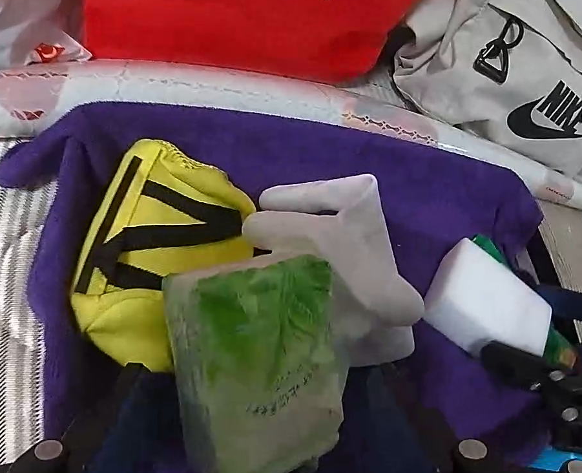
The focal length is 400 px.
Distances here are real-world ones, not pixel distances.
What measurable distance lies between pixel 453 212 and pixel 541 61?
181 mm

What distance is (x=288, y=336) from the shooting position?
0.382 feet

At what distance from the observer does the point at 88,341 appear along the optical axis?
0.13 metres

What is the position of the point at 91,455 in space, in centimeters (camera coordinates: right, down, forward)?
(-4.1, 4.5, 6.5)

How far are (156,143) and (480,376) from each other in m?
0.23

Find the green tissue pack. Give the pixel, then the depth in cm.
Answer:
[261,369], 11.0 cm

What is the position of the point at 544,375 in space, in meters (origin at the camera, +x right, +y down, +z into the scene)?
(0.127, 0.065, 0.158)

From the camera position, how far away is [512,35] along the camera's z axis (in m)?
0.27

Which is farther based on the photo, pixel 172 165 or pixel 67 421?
pixel 172 165

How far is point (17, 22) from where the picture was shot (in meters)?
0.17

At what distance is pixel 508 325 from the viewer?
19.8 cm

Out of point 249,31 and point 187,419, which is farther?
point 249,31

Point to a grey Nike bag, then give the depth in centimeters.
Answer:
[511,66], 28.6 centimeters

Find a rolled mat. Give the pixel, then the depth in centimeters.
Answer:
(203,85), 20.4 centimeters

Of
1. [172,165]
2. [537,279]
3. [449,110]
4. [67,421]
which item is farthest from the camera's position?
[449,110]

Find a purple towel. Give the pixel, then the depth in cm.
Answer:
[447,201], 27.9 cm

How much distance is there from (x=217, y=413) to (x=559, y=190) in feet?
1.41

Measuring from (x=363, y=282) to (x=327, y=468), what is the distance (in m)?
0.08

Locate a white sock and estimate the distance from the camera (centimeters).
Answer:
(343, 234), 16.5 centimeters

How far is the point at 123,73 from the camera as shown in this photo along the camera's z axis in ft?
0.62

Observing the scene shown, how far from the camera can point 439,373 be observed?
203 millimetres

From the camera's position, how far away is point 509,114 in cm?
31.4

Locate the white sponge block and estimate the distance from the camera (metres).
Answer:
(486, 305), 0.200 metres
